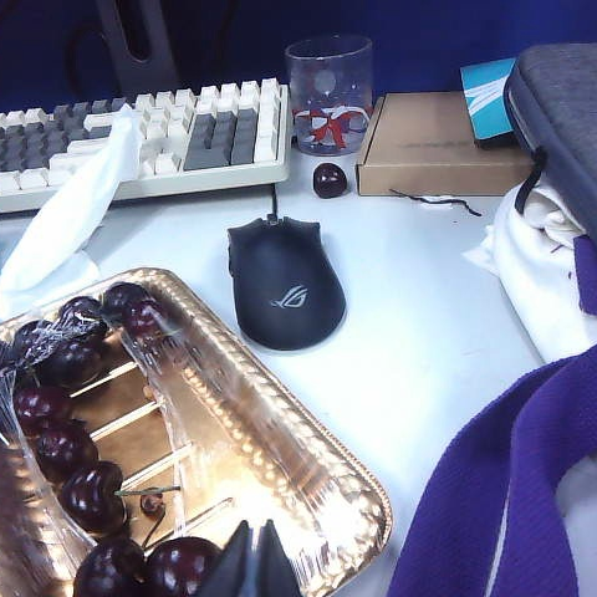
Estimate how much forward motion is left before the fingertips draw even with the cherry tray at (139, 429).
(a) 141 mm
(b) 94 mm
a

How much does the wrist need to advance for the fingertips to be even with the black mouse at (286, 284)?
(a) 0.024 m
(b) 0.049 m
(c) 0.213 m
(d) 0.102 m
c

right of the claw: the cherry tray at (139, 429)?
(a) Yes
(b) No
b

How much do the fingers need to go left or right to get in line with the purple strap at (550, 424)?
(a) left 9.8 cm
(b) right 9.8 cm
b

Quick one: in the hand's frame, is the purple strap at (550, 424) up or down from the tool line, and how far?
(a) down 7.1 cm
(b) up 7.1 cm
a

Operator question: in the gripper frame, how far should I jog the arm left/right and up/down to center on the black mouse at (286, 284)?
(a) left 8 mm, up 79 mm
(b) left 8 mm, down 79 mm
b

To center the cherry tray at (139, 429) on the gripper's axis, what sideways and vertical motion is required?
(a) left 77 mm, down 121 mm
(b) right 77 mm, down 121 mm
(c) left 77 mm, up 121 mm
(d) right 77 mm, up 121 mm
a

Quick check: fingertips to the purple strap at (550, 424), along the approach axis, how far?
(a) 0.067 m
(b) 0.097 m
b

